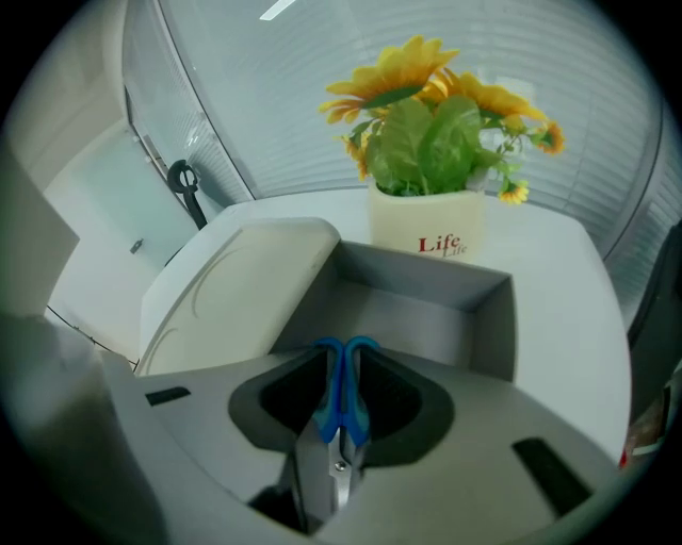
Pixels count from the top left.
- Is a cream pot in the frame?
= yes
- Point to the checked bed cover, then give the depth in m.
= not visible
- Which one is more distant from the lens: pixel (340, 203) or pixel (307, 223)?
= pixel (340, 203)
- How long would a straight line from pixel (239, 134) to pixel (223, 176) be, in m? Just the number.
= 0.276
